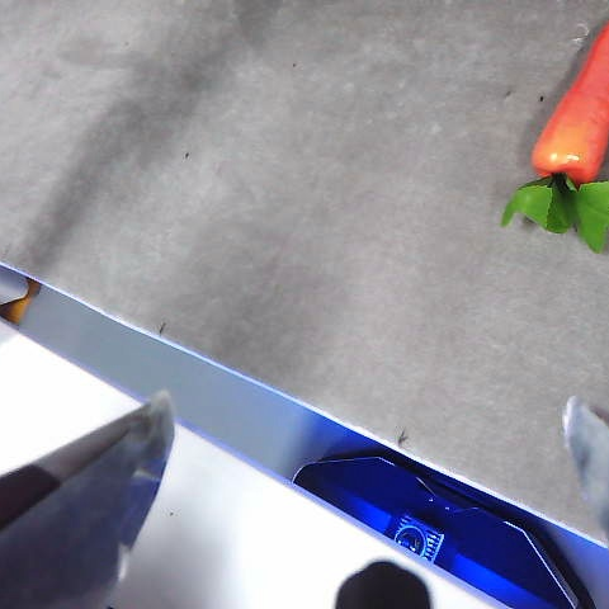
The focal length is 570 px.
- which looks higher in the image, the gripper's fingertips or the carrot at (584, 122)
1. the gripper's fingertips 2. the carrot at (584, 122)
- 2.
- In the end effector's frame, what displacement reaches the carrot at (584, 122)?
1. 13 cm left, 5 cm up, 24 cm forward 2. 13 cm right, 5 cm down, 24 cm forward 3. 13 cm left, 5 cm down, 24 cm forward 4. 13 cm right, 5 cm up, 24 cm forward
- 4.
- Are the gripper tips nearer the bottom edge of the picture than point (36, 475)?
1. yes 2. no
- 2.
